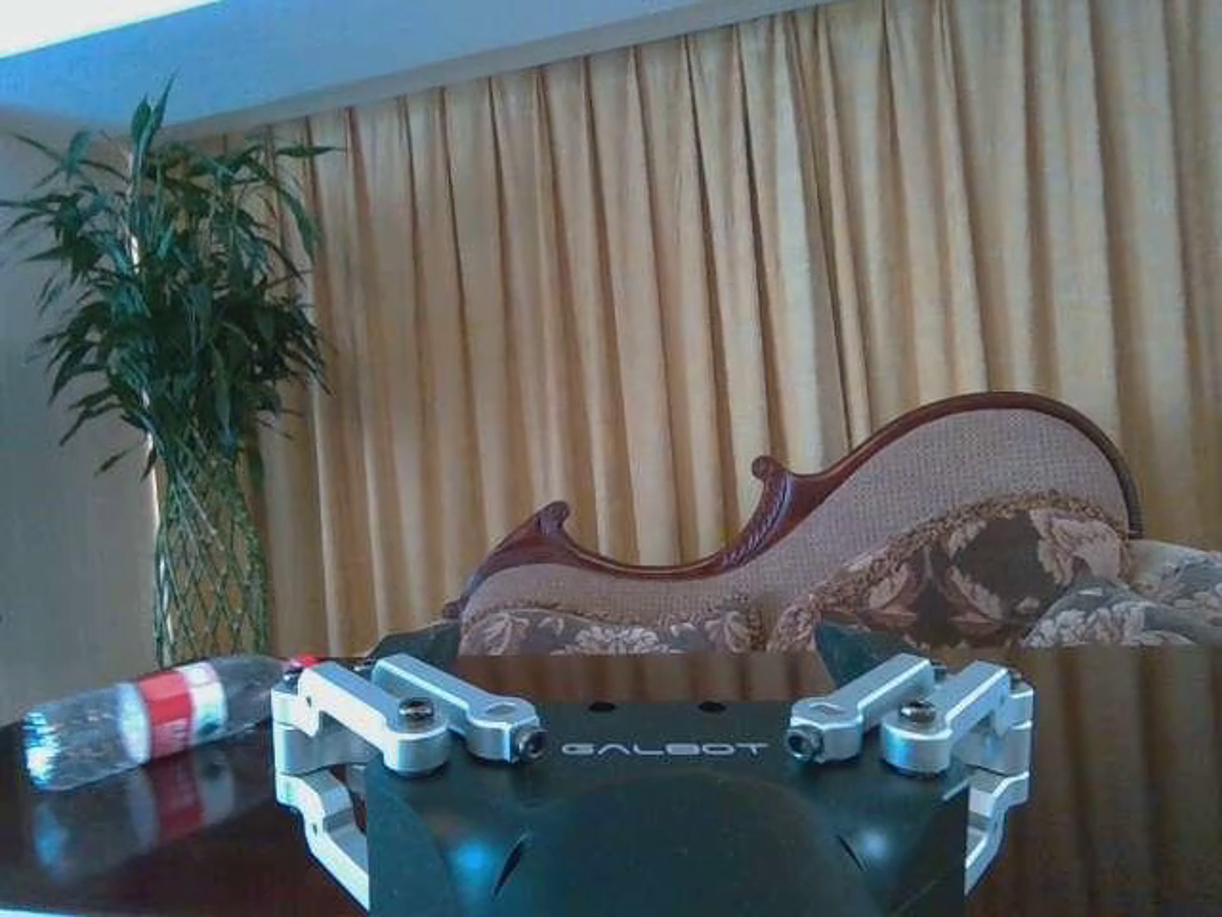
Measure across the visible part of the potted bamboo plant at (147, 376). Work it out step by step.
True size ~ 84.7 cm
Edges: (52, 376), (319, 376)
Size in pixels = 319 - 52 = 267 px
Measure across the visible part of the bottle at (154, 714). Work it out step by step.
True size ~ 5.9 cm
Edges: (144, 677), (165, 753)
Size in pixels = sqrt((165 - 144)**2 + (753 - 677)**2) = 79 px
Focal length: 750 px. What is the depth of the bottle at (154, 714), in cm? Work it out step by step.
Distance from the camera = focal length * true size / size in pixels = 750 * 5.9 / 79 = 56.0 cm
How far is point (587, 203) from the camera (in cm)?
251.2
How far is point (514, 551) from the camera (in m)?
2.030
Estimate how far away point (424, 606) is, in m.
2.685
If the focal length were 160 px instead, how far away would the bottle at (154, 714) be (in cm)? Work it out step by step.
Distance from the camera = focal length * true size / size in pixels = 160 * 5.9 / 79 = 11.9 cm
